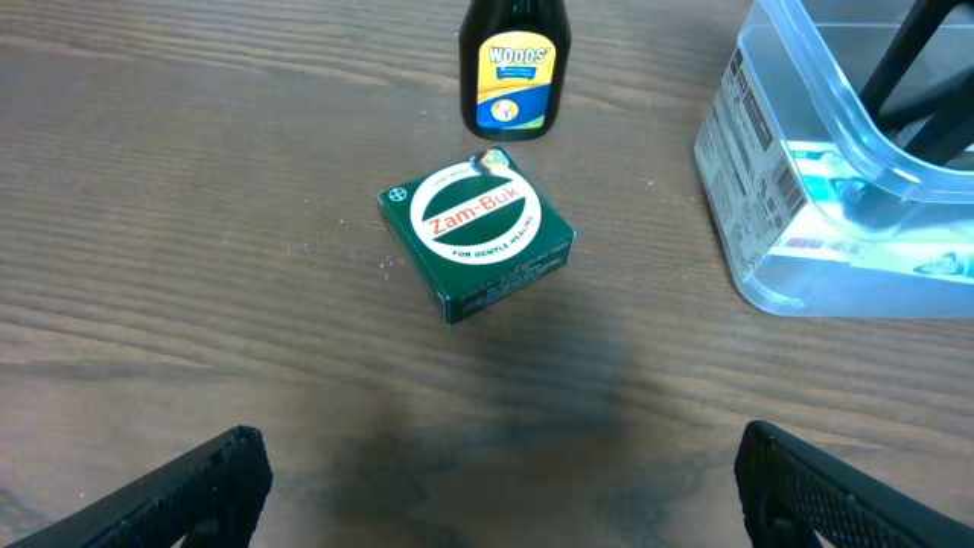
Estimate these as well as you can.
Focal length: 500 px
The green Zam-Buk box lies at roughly 8 in from the camera.
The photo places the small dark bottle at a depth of 9 in.
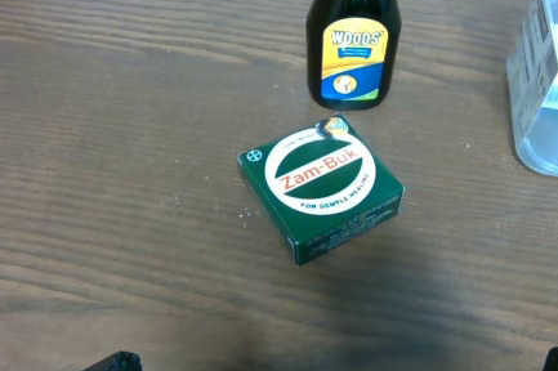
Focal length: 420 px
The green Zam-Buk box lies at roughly 8 in from the camera.
